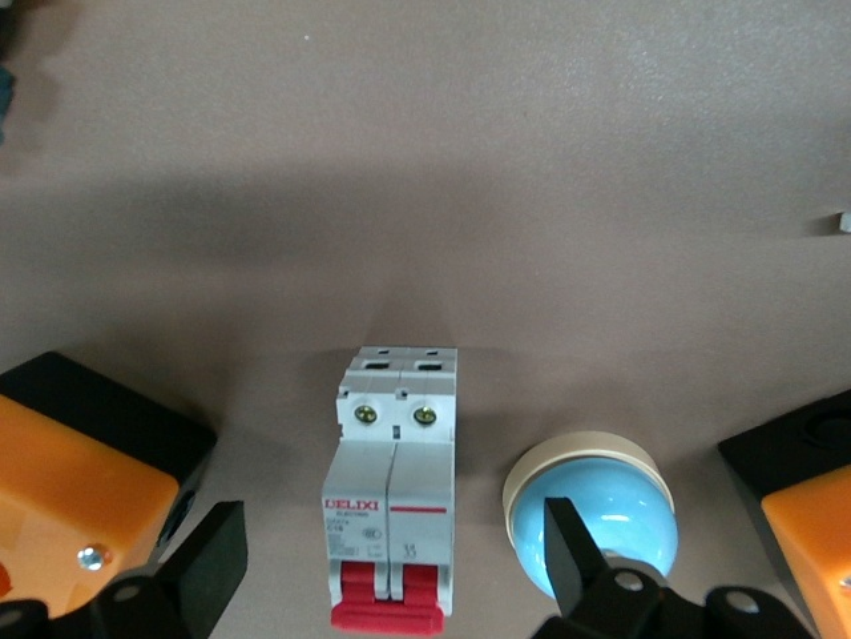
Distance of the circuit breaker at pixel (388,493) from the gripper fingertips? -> 0.031 meters
